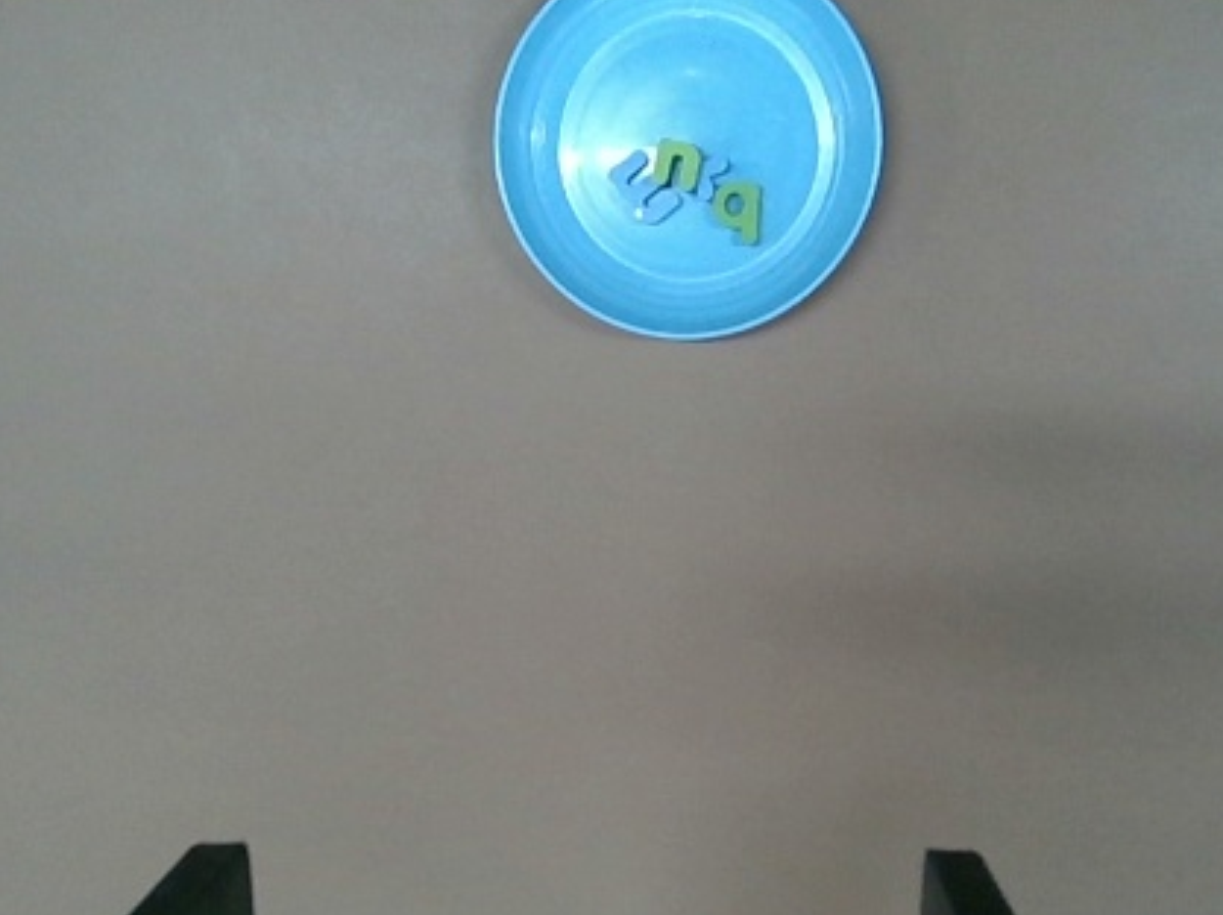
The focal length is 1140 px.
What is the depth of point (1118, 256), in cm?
60.1
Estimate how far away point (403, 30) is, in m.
0.602
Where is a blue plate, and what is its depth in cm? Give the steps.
Location: (690, 112)
Opposite edges: (497, 139), (881, 139)
Span in the image = 881 - 497 = 384 px
True span ~ 19.8 cm
Distance from the camera = focal length * true span / span in the image = 1140 * 19.8 / 384 = 58.8 cm
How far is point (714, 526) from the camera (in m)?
0.640
